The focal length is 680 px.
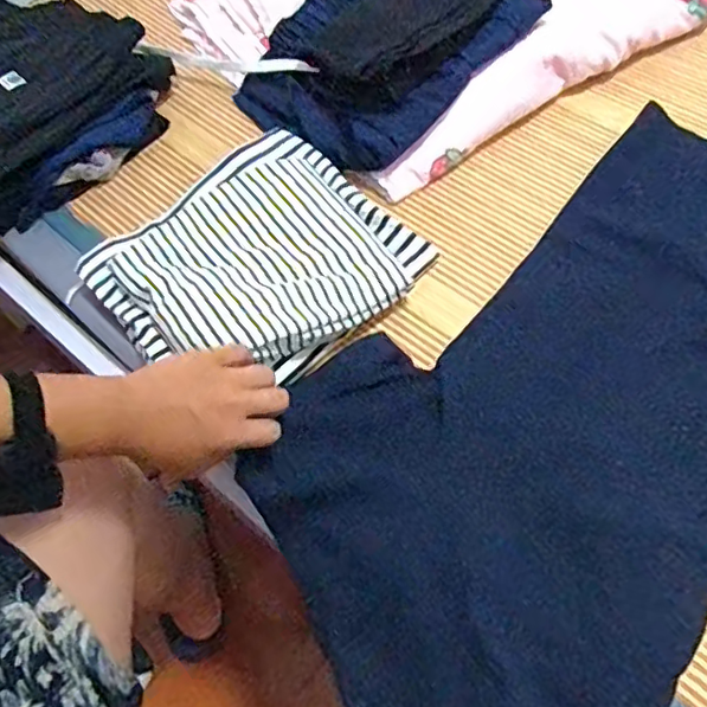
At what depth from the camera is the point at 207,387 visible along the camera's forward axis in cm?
48.6

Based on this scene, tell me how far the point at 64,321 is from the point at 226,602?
1.399 feet

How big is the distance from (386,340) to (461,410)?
0.285 ft

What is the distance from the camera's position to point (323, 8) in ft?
2.493

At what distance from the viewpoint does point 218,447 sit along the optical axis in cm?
50.0

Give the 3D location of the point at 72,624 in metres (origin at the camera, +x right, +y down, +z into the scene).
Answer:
(-0.204, 0.196, 0.500)

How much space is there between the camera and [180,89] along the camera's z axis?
784 mm

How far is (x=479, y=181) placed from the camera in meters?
0.734

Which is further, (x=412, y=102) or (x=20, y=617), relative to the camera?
(x=412, y=102)

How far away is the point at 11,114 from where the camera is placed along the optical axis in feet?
2.247

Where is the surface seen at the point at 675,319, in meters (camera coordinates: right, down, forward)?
(0.288, -0.032, 0.616)

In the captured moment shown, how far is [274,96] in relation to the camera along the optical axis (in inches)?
30.00

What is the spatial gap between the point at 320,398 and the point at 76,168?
1.253ft

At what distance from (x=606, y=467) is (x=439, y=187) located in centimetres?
33.4

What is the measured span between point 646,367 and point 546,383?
88mm

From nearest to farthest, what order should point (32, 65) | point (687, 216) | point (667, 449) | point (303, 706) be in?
point (667, 449) < point (687, 216) < point (32, 65) < point (303, 706)

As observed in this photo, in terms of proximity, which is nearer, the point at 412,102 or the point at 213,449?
the point at 213,449

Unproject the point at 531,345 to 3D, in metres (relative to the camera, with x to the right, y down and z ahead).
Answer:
(0.159, -0.009, 0.613)

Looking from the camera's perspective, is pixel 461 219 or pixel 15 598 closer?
pixel 15 598

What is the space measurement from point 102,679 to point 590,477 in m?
0.408

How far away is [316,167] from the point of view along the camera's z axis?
0.700 metres

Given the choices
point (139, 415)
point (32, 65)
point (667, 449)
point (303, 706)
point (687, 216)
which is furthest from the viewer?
point (303, 706)

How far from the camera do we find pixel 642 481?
55.8cm
